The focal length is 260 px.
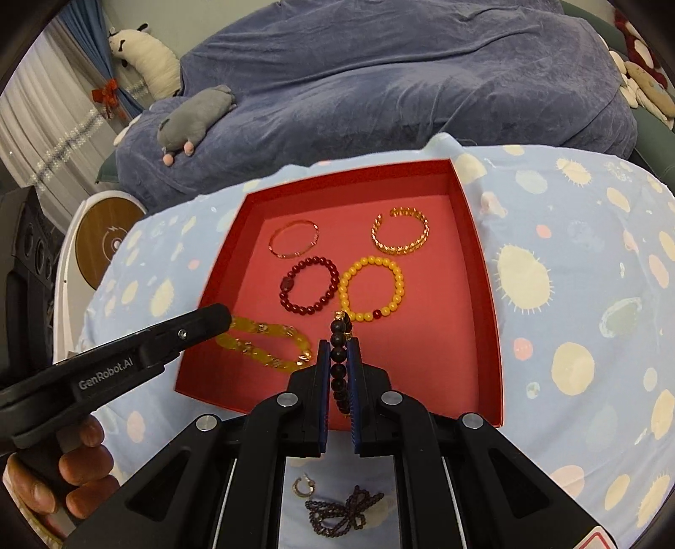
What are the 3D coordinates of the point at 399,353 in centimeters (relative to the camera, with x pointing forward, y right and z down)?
(19.6, 4.7, 5.4)

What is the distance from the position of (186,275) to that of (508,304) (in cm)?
38.5

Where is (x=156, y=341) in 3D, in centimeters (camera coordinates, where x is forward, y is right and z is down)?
(9.1, -7.8, 2.5)

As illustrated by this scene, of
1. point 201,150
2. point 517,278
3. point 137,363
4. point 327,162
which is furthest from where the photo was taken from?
point 201,150

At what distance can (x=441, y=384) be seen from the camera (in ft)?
0.569

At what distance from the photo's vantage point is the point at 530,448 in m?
0.123

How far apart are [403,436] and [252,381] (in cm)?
19.2

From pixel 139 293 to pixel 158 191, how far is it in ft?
2.825

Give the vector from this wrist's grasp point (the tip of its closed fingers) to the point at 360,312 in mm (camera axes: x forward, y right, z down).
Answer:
(95, 18, -12)

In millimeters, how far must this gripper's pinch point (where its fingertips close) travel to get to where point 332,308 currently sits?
107

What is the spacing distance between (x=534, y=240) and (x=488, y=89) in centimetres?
66.8

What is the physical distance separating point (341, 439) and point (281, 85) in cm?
128.7

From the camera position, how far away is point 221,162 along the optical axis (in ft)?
2.677

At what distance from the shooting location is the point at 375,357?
200 mm

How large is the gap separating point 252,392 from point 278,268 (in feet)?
0.437

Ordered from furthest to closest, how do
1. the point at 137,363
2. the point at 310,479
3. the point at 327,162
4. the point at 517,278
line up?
the point at 327,162
the point at 517,278
the point at 310,479
the point at 137,363

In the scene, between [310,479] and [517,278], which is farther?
[517,278]

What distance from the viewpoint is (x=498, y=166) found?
0.270 meters

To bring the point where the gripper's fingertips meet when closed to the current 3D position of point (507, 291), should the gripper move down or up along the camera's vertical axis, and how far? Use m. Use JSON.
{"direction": "up", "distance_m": 0.031}

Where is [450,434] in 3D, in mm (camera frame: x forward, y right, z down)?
(63, 33, 44)

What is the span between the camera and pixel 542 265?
19.0cm

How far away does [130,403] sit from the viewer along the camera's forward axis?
24.4 centimetres

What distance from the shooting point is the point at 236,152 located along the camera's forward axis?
78.7 centimetres

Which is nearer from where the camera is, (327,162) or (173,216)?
(327,162)

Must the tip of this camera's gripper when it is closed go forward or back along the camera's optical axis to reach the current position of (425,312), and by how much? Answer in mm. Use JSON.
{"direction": "forward", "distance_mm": 77}

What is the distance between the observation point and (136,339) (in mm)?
78

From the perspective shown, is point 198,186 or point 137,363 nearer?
point 137,363
